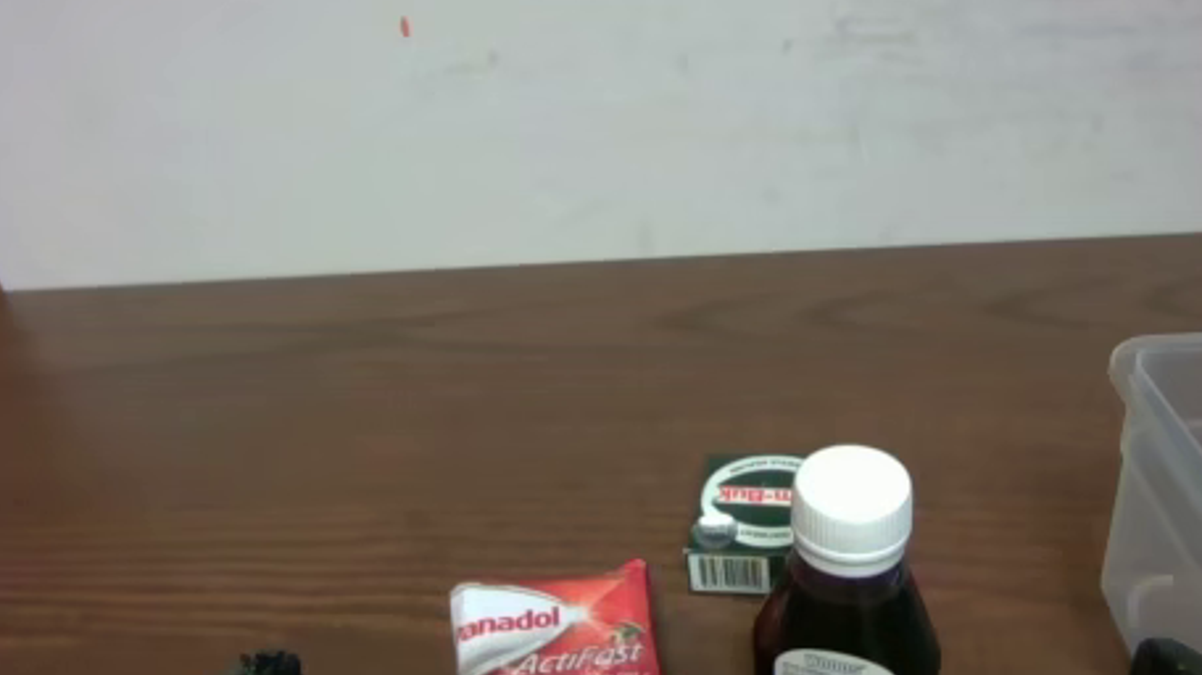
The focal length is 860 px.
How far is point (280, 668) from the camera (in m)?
0.09
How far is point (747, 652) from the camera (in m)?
0.31
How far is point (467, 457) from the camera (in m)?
0.43
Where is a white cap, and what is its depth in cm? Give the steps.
Position in the image: (850, 481)
Edge pixels: (851, 446), (851, 576)
Size in pixels = 576 - 446 = 130 px
Actual size: about 3.3 cm
Distance from the camera = focal length * actual size / size in pixels = 860 * 3.3 / 130 = 21.8 cm
